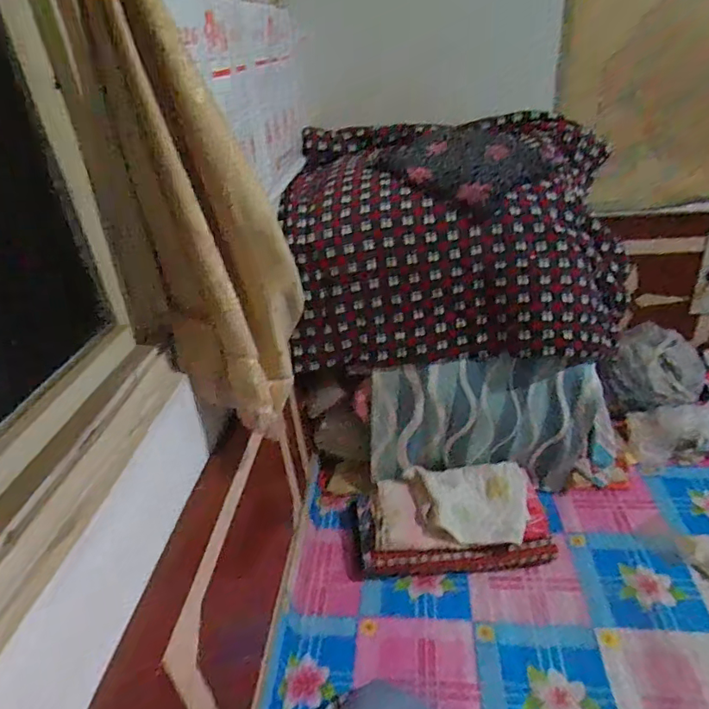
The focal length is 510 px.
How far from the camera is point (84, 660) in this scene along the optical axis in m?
0.503

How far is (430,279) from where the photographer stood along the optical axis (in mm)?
1152

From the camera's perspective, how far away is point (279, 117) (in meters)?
1.224

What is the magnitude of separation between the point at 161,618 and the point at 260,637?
0.453 meters

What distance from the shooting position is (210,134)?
59.4 centimetres

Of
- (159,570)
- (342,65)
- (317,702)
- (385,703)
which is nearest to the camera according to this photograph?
(159,570)

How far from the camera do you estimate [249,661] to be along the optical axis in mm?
977

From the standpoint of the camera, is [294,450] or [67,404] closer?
[67,404]

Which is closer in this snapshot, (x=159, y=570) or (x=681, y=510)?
(x=159, y=570)

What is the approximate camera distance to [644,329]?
1479 mm

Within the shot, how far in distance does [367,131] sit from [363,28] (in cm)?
59.6

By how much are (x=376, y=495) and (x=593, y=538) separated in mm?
528

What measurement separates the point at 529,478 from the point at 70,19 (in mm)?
1236

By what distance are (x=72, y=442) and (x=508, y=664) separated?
955 mm

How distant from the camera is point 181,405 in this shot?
70.9 centimetres

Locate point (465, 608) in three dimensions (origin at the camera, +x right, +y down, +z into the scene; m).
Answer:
(0.249, 0.570, 1.141)

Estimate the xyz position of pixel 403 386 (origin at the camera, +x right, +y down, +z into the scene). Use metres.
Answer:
(0.119, 0.079, 1.246)

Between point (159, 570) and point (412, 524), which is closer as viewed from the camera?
point (159, 570)

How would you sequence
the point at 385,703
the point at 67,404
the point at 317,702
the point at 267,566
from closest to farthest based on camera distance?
the point at 67,404 → the point at 385,703 → the point at 317,702 → the point at 267,566

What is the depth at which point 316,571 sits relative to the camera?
122.6 centimetres

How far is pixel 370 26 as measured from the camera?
1756 mm

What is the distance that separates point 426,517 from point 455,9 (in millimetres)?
1452

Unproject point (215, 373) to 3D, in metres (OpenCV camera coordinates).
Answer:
(-0.200, 0.027, 0.731)
